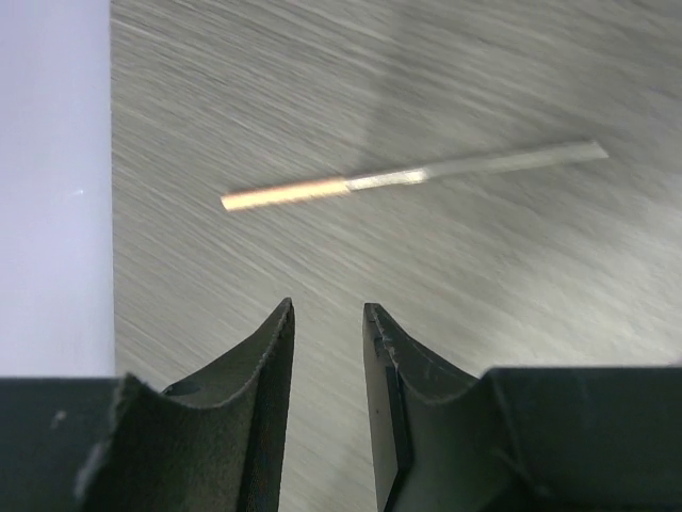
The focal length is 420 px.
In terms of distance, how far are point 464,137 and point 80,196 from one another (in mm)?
262

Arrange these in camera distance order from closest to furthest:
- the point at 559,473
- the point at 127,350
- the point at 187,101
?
the point at 559,473 → the point at 187,101 → the point at 127,350

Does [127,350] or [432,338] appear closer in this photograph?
[432,338]

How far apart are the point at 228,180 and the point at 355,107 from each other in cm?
9.0

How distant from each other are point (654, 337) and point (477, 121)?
113 mm

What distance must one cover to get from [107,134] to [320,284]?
172mm

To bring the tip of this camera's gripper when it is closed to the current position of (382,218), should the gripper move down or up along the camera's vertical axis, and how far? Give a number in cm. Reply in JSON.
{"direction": "up", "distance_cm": 3.8}

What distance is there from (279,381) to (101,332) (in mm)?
334

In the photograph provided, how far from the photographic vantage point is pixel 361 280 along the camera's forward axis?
222mm

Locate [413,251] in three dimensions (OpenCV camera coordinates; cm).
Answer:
(3.5, -0.3, 20.2)

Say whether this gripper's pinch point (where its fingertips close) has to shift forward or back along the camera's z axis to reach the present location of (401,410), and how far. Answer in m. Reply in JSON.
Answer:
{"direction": "back", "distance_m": 0.084}

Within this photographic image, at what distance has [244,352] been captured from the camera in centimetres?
9.7

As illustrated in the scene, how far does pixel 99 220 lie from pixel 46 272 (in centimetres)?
5.1

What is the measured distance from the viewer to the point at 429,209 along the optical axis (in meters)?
0.190

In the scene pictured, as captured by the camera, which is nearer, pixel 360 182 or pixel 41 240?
pixel 360 182

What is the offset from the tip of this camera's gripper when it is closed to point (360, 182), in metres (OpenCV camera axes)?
(0.012, -0.054, 0.052)

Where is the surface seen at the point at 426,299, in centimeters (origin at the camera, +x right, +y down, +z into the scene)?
(4.2, 2.0, 20.9)

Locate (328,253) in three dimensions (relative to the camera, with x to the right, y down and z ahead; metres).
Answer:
(-0.007, -0.003, 0.225)

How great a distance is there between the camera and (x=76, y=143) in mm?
270

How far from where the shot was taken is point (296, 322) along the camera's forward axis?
0.255 metres

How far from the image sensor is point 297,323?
255 millimetres

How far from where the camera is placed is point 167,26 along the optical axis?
0.711 ft

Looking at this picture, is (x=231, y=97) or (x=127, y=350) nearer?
(x=231, y=97)

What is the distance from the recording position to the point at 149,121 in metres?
0.248

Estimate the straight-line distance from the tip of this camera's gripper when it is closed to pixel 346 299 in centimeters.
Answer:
8.2

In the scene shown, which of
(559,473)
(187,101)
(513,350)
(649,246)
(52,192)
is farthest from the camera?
(52,192)

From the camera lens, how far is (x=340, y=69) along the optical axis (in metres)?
0.185
